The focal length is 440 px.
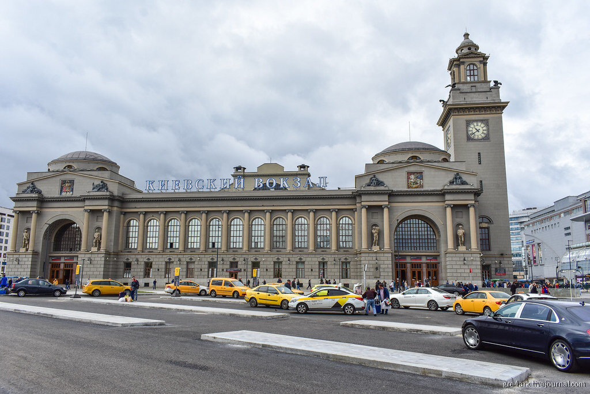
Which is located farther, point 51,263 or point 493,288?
point 51,263

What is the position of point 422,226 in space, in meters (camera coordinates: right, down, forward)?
(16.65, 3.91, 57.53)

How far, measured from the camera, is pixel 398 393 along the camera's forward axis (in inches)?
328

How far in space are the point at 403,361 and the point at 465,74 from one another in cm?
6160

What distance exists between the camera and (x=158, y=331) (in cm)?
1597

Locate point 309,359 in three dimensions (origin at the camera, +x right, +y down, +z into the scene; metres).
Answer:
(0.38, 4.15, 11.31)

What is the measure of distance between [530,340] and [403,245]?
47140mm

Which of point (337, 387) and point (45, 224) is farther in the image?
point (45, 224)

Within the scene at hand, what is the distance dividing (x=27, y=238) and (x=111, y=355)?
59907 mm

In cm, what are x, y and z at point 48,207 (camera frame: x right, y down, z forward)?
(-3492, 147, 6253)

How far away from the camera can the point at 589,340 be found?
9672 millimetres

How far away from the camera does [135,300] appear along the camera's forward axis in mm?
31922

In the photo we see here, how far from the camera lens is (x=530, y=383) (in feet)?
29.9

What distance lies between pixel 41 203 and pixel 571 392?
6797cm

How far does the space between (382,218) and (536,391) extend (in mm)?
47386

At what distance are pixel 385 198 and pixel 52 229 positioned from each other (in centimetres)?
4703

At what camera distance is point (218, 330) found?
16.5 meters

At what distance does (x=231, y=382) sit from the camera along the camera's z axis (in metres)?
8.88

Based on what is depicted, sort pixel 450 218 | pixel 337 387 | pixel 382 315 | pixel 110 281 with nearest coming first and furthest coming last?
pixel 337 387
pixel 382 315
pixel 110 281
pixel 450 218

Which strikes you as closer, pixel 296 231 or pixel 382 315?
pixel 382 315

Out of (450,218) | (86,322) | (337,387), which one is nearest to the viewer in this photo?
(337,387)

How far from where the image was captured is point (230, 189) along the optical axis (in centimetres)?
7006

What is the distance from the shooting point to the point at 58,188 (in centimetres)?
6272
